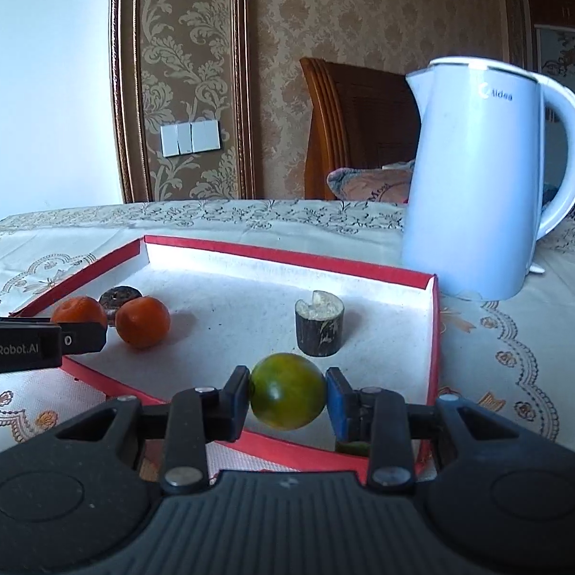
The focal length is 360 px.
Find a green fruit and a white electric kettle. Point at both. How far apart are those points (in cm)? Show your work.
Green fruit: pixel (286, 382), depth ≈ 12.5 cm
White electric kettle: pixel (474, 226), depth ≈ 29.8 cm
Difference in the image plane ≈ 19.9 cm
Depth difference = 29.8 - 12.5 = 17.3 cm
Total distance = √(difference in the image plane² + depth difference²) = √(19.9² + 17.3²) = 26.4 cm
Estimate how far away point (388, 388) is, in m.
0.221
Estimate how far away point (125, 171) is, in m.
0.857
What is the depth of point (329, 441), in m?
0.186
